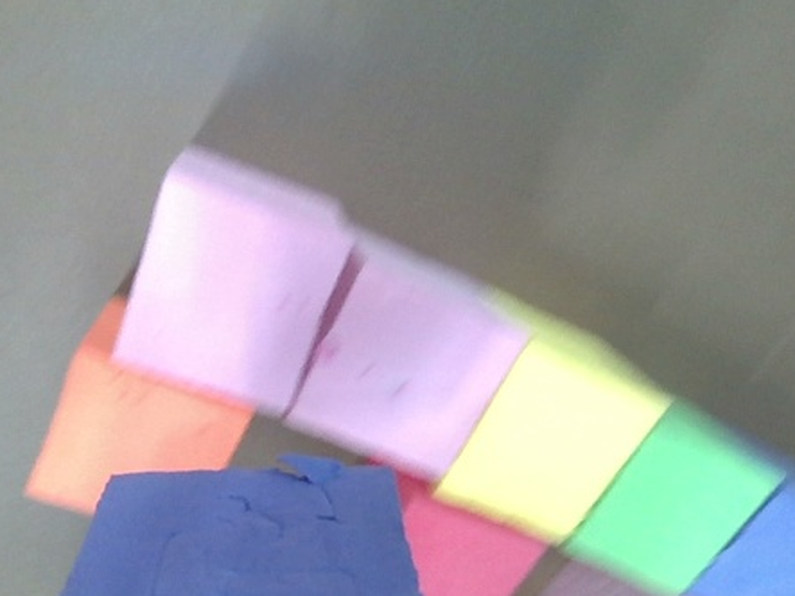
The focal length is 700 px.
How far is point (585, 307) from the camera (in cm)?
28.7
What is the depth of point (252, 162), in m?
0.257
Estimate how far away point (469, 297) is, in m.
0.245
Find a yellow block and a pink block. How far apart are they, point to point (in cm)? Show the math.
Yellow block: pixel (571, 411), depth ≈ 23.4 cm
Pink block: pixel (248, 250), depth ≈ 20.7 cm
Difference across the image ≈ 11.7 cm
Depth difference = 23.4 − 20.7 = 2.7 cm
Total distance = √(difference across the image² + depth difference²) = √(11.7² + 2.7²) = 12.0 cm
